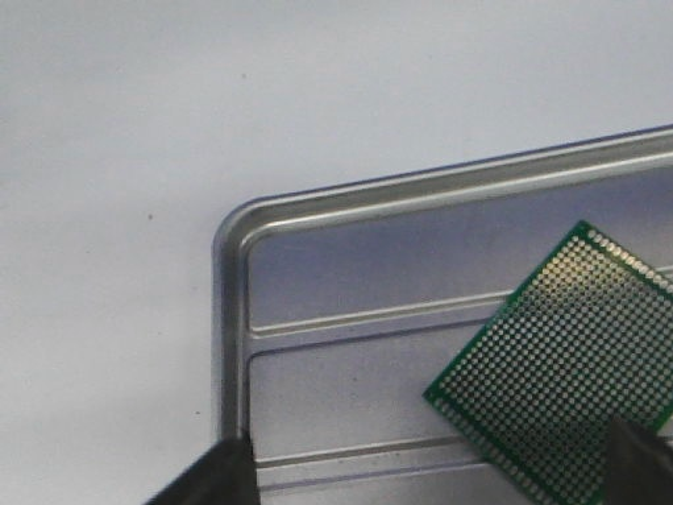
**Question:** Looking at the green circuit board, how wide is it? In millimeters, please. Answer in JSON.
**Answer:** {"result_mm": 82}

**Question:** Out of the green circuit board and the grey ridged tray, which is closer in? Answer in JSON.
**Answer:** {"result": "green circuit board"}

